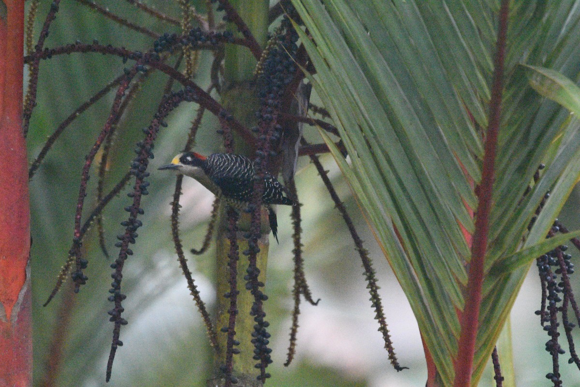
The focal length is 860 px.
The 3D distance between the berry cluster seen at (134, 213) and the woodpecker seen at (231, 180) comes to 179 millimeters.
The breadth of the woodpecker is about 53 millimeters.
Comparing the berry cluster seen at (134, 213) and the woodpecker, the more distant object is the woodpecker.
